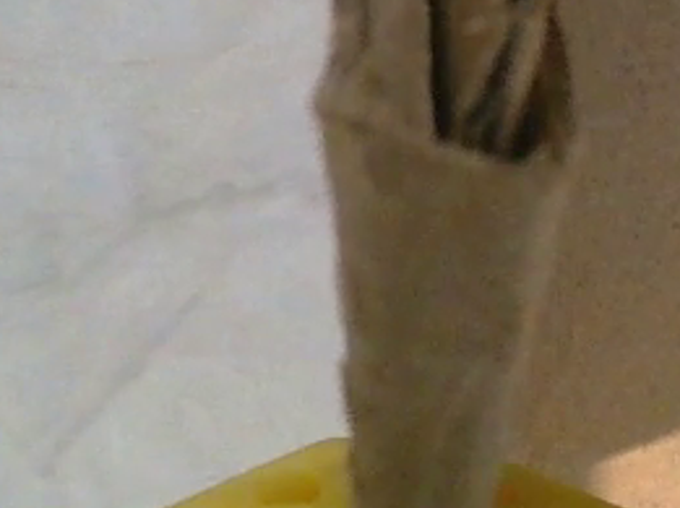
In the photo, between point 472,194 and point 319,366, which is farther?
point 319,366

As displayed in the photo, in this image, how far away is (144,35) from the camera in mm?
276

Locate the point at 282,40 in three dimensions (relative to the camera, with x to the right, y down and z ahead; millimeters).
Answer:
(-18, -67, 317)

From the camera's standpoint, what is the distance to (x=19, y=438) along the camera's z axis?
25.6cm

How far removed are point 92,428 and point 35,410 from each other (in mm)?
18

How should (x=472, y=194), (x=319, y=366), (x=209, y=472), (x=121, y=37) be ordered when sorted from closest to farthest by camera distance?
(x=472, y=194) → (x=121, y=37) → (x=209, y=472) → (x=319, y=366)

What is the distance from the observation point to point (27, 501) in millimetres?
259

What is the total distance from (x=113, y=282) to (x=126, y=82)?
53mm

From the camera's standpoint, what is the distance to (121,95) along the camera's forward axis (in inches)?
10.70

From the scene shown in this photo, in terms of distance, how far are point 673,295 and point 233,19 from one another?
226 mm

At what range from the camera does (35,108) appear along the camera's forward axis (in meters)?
0.252

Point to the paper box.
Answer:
(436,267)

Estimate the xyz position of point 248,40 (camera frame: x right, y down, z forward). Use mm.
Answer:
(-28, -65, 306)

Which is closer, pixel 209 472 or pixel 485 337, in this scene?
pixel 485 337

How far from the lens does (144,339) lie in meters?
0.283

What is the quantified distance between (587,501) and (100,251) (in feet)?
0.682

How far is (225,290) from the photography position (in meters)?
0.305

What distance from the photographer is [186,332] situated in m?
0.294
